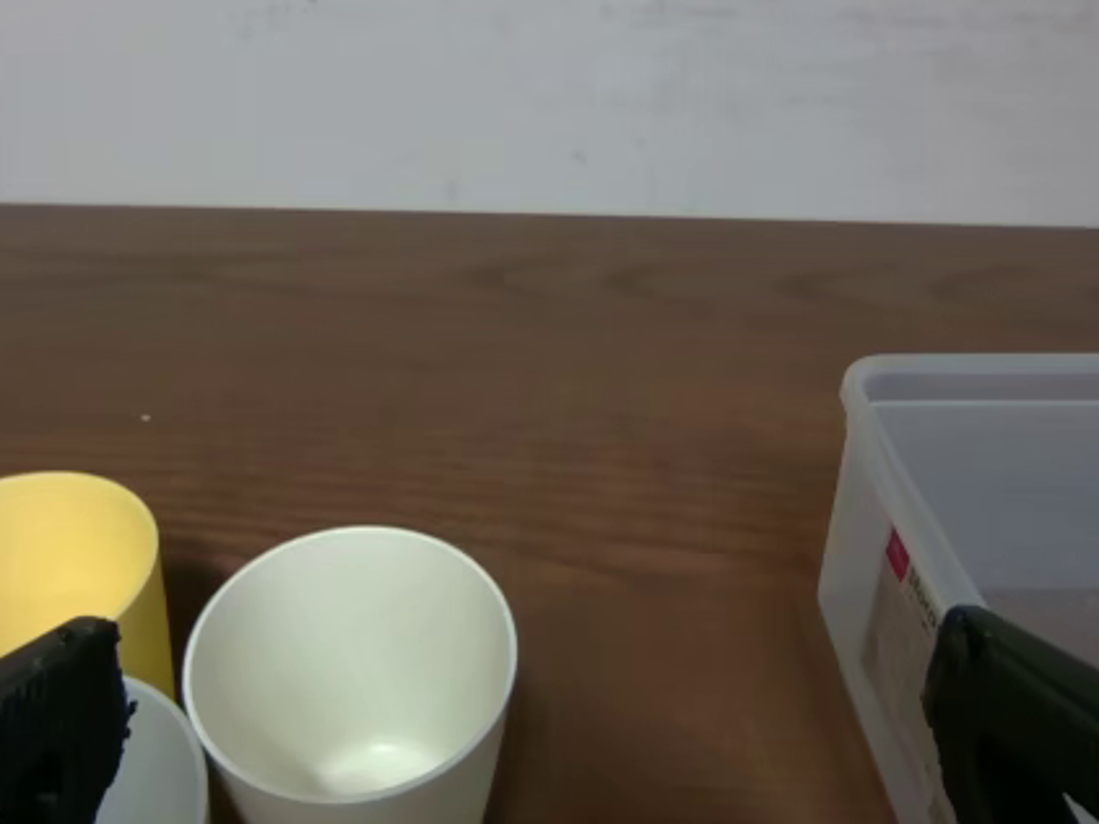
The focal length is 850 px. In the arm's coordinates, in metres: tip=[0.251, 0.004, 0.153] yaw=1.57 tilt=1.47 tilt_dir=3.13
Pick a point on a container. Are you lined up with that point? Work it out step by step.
Container: pixel (1089, 495)
Where the gripper would land if lowered straight down: below the image
Error right in the image ≈ 0.211 m
Error up in the image ≈ 0.163 m
Image right, in the arm's axes = (cos(yaw), sin(yaw)) = (cos(1.57), sin(1.57)) = (0.001, 1.000)
Image up, in the arm's axes = (-sin(yaw), cos(yaw)) = (-1.000, 0.001)
Move = error right × image right + error up × image up = 0.211 × (0.001, 1.000) + 0.163 × (-1.000, 0.001) = (-0.163, 0.211) m
New position = tip + move = (0.251, 0.004) + (-0.163, 0.211) = (0.088, 0.215) m
Distance to move = √((-0.163)² + 0.211²) = 0.267 m
Lined up (within 0.02 m)? 0.267 ≥ 0.02, so no
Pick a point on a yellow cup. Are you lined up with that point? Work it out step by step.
Yellow cup: pixel (27, 552)
Where the gripper would land if lowered straight down: below the image
Error right in the image ≈ -0.138 m
Error up in the image ≈ 0.117 m
Image right, in the arm's axes = (cos(yaw), sin(yaw)) = (cos(1.57), sin(1.57)) = (0.001, 1.000)
Image up, in the arm's axes = (-sin(yaw), cos(yaw)) = (-1.000, 0.001)
Move = error right × image right + error up × image up = -0.138 × (0.001, 1.000) + 0.117 × (-1.000, 0.001) = (-0.117, -0.138) m
New position = tip + move = (0.251, 0.004) + (-0.117, -0.138) = (0.134, -0.134) m
Distance to move = √((-0.117)² + (-0.138)²) = 0.181 m
Lined up (within 0.02 m)? 0.181 ≥ 0.02, so no
